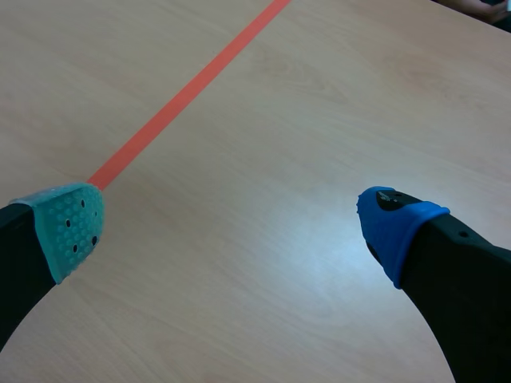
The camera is 28.8 centimeters above the table.
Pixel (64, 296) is 0.0 centimeters above the table.
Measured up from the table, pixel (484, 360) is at 21.9 centimeters.
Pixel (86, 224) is 18.9 centimeters above the table.
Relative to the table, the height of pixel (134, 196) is 0.0 centimeters.
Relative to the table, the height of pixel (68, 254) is 19.0 centimeters.
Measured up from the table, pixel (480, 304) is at 22.4 centimeters.
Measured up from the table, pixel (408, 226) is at 21.1 centimeters.
